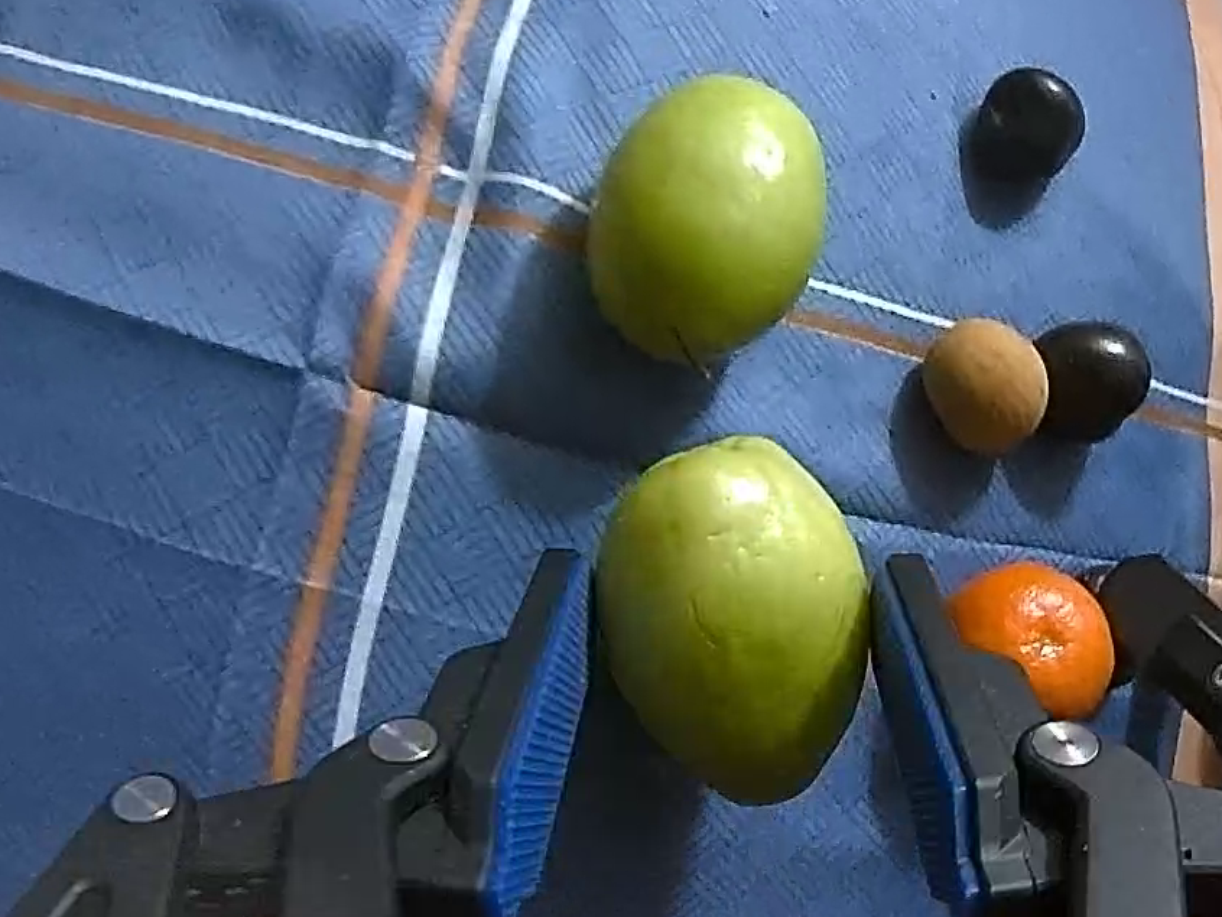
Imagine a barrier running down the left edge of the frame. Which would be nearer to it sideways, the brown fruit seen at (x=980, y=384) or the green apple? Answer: the green apple
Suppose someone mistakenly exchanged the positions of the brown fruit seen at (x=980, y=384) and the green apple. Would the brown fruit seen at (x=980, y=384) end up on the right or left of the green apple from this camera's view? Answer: left
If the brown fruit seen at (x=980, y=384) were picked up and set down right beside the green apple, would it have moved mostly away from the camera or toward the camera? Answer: toward the camera
